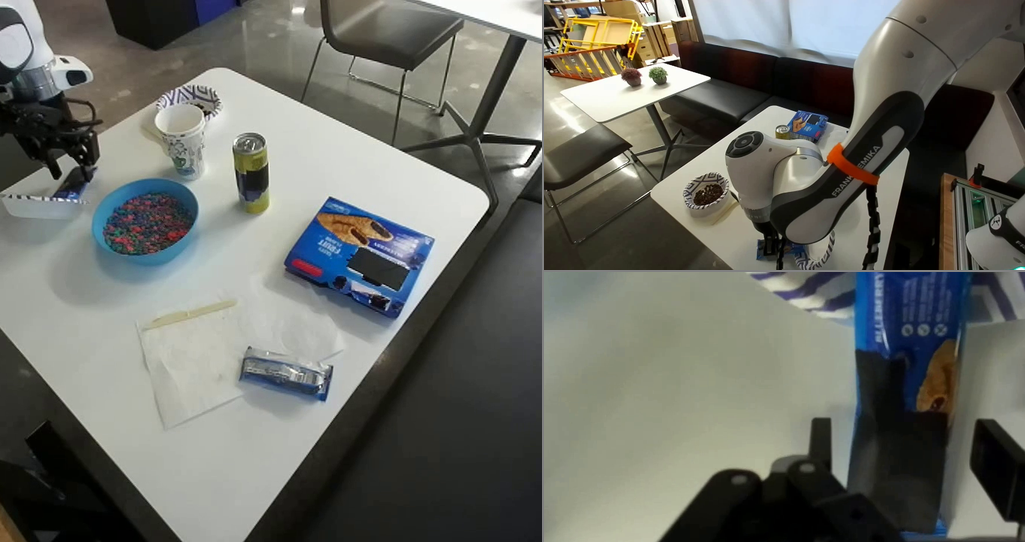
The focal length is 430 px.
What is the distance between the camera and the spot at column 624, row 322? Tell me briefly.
About 175 mm.
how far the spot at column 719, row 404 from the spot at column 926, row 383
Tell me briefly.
They're about 85 mm apart.
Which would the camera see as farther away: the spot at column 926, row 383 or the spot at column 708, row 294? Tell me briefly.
The spot at column 708, row 294 is more distant.
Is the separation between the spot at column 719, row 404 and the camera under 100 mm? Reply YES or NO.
NO
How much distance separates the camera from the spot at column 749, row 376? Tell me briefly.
Its depth is about 178 mm.
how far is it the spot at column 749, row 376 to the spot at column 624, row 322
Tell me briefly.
About 53 mm, straight-line.
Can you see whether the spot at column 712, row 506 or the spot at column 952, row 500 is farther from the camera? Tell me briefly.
The spot at column 952, row 500 is the farther one.
